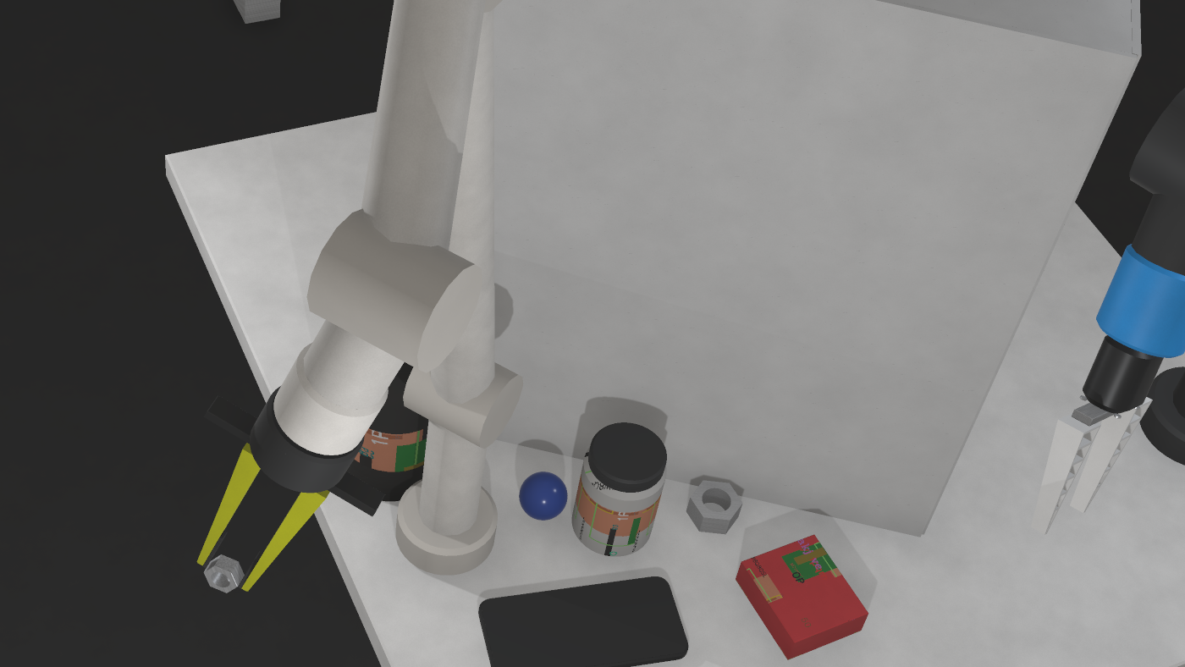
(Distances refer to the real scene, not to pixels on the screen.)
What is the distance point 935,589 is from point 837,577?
0.096 metres

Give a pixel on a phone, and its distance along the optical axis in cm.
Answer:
(585, 626), 146.6 cm

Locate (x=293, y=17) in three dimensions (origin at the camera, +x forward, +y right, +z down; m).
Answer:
(3.064, -0.490, -0.518)

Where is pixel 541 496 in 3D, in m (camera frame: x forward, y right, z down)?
(1.511, -0.041, 0.132)

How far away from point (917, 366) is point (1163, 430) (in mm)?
351

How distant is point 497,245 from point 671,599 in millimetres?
320

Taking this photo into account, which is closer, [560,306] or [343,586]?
[560,306]

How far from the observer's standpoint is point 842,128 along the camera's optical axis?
1275 millimetres

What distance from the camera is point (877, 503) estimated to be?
1557mm

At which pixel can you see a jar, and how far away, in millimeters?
(620, 489), 1455 millimeters

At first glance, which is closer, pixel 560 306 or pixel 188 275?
pixel 560 306

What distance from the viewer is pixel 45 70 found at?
2901mm

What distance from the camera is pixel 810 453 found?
5.008ft

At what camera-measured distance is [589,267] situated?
4.648ft

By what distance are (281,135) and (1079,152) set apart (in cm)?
83.4

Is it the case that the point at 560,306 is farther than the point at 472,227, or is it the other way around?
the point at 560,306

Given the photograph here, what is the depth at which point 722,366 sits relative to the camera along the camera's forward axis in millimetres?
1470

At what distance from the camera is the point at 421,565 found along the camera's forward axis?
148.2 centimetres

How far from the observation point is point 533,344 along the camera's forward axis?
1.492 meters
